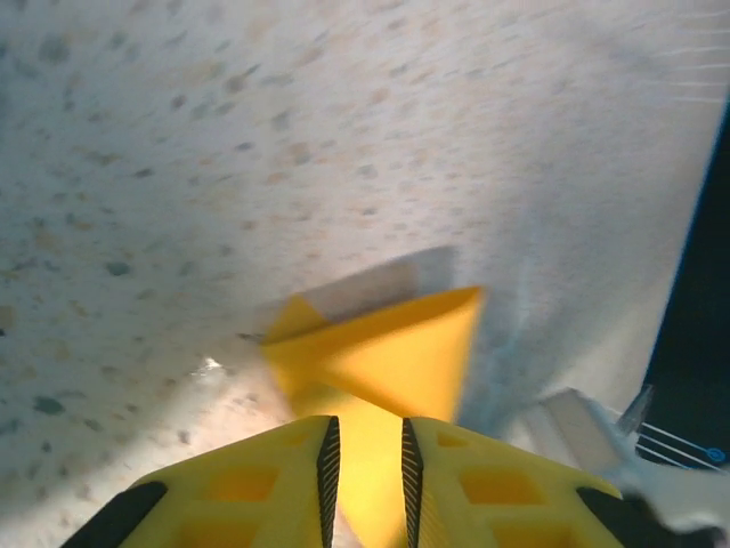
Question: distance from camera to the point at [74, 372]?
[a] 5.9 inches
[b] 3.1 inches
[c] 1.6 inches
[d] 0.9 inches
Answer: [b] 3.1 inches

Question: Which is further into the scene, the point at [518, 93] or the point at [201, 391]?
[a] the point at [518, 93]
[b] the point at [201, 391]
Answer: [a] the point at [518, 93]

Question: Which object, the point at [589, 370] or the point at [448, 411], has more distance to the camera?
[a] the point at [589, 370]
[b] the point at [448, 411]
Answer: [a] the point at [589, 370]

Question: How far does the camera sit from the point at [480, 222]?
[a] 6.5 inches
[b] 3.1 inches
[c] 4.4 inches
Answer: [a] 6.5 inches

